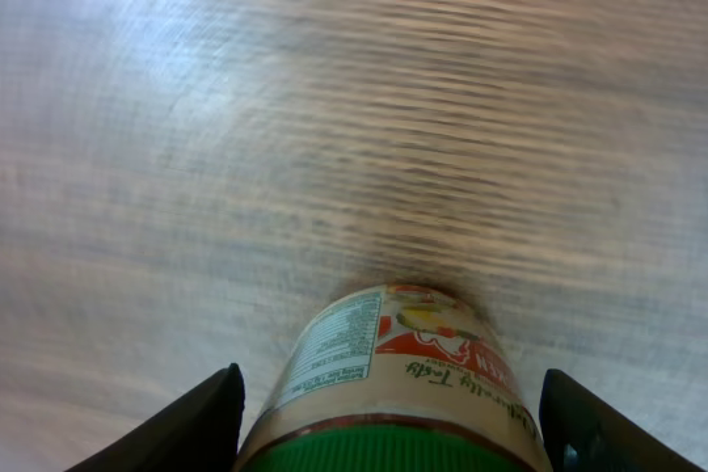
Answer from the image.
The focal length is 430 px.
> How far off are the gripper fingertips from the green cap at column 386, row 447?
1.4 inches
